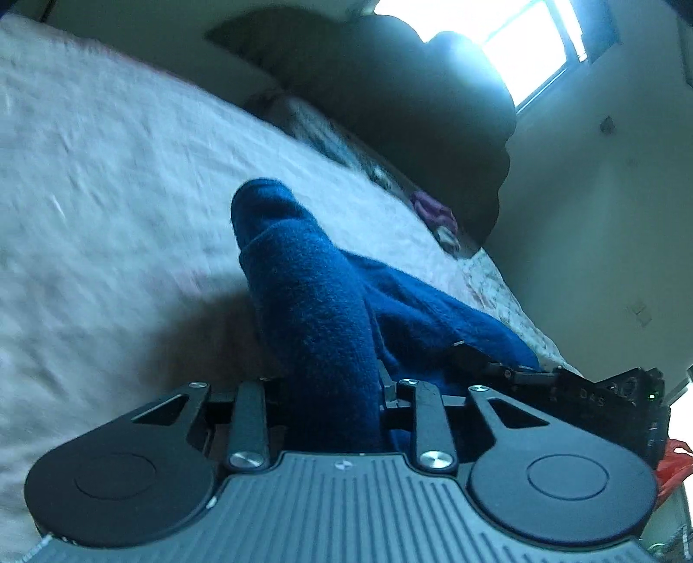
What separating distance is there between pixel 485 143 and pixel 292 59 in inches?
44.11

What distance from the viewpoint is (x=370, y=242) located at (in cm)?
44.5

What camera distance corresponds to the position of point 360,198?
563mm

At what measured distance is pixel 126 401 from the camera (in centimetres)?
11.1

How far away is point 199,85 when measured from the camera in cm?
96.6

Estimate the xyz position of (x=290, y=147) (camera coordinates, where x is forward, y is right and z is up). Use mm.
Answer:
(490, -85, 231)

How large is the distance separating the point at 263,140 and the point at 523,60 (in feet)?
5.653

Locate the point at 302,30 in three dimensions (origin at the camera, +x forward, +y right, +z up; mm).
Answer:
(920, -148, 973)

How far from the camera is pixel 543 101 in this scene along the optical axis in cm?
141.3

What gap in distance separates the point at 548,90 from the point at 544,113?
16.2cm

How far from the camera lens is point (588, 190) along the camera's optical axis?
5.479 feet

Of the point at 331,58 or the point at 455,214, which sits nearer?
the point at 331,58

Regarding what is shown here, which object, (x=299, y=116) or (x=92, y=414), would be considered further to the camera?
(x=299, y=116)

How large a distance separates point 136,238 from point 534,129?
2146 mm

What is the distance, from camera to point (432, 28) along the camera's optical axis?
3.469ft

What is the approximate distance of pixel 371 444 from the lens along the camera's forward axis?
9.6 centimetres

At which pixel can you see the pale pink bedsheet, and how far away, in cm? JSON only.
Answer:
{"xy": [108, 182], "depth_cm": 17.0}

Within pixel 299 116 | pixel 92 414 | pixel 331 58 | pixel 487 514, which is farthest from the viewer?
pixel 331 58
